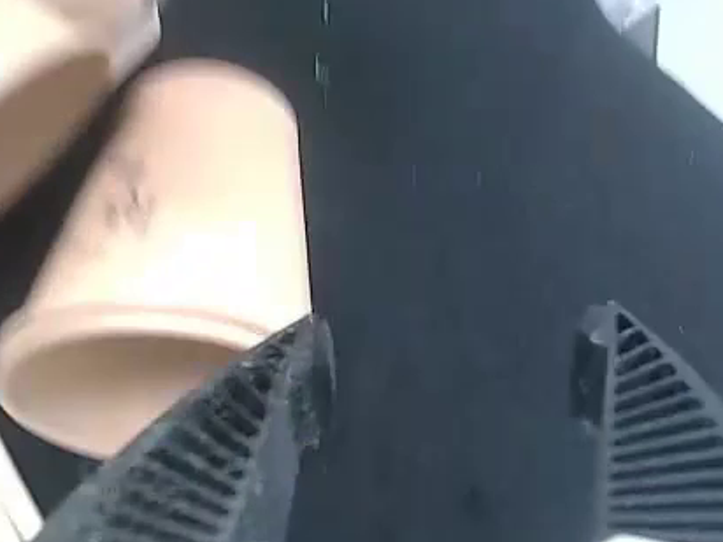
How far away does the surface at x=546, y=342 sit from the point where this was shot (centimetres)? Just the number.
32.0
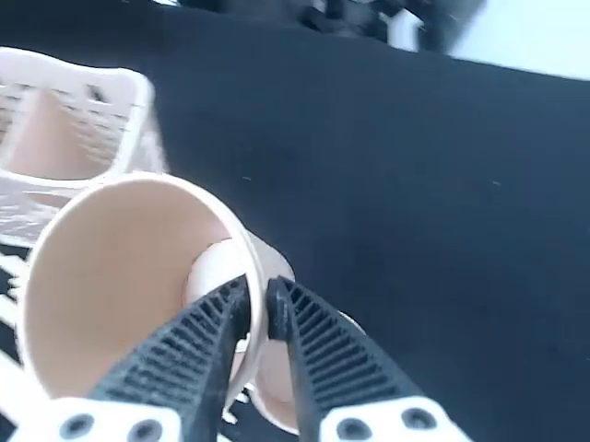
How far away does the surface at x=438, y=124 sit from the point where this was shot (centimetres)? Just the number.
42.3
